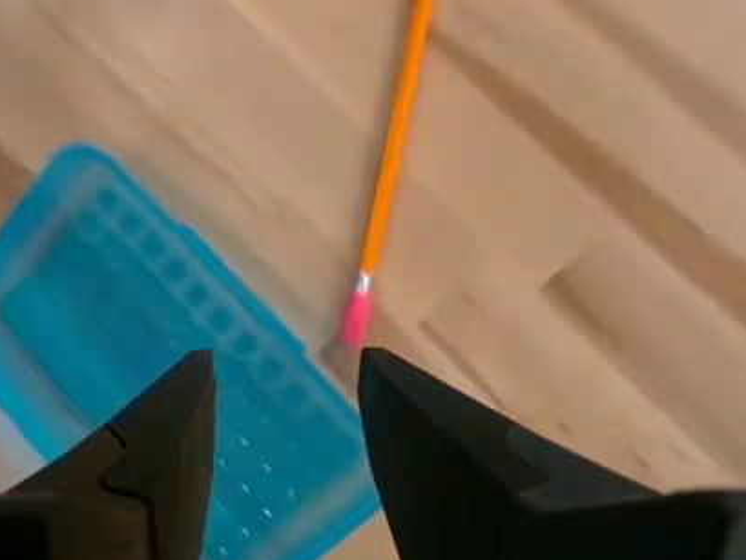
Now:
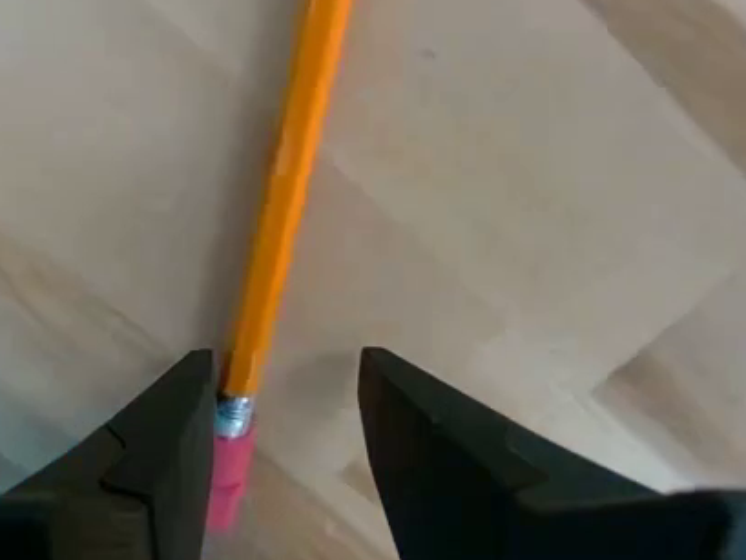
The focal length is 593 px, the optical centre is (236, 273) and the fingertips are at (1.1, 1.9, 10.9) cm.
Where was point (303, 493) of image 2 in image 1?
[402, 334]
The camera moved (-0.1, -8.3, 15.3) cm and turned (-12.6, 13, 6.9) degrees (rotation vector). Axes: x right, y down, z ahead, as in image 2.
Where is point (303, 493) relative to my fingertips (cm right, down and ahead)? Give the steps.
Match in image 1: (402, 334)
Lens distortion: small
Without the rotation = (402, 334) rotated by (12.6, -13, -6.9) degrees = (262, 191)
Parallax in y = 191 - 493 = -302 px
Pixels from centre = 191 - 273 = -82 px
Depth = (focal length * move down - pixels from centre * move ahead) / parallax = (593 * (-8.3) - (-82) * 15.3) / (-302) = (-4921.9 - (-1254.6)) / (-302) = -3667.3 / (-302) = 12.1 cm
Right of the camera = (x - centre x) * depth / focal length = (303 - 236) * 12.1 / 593 = 1.4 cm
Down from the camera = (y - centre y) * depth / focal length = (493 - 273) * 12.1 / 593 = 4.5 cm
Offset = (right, down, depth) - fingertips = (1.4, 4.5, 12.1) - (1.1, 1.9, 10.9) = (0.3, 2.6, 1.2) cm
Would closing now pinch that exact spot? no
